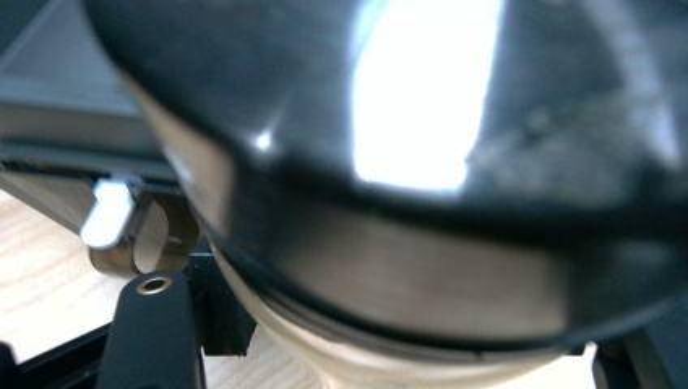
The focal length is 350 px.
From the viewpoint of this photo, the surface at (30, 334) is 19.7 centimeters away.
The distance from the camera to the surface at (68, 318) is 20.2 centimeters.
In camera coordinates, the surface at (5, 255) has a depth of 21.9 centimeters.
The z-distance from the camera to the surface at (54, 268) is 21.7 centimeters.
